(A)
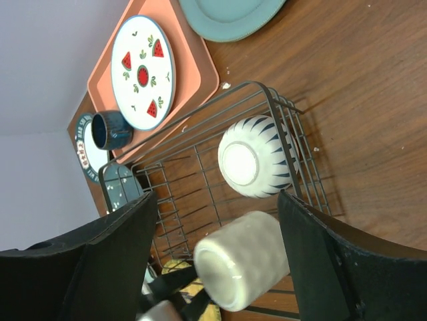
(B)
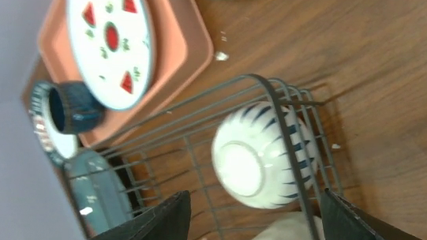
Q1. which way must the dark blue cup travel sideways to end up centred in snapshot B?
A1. right

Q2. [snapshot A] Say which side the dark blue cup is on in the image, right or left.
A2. left

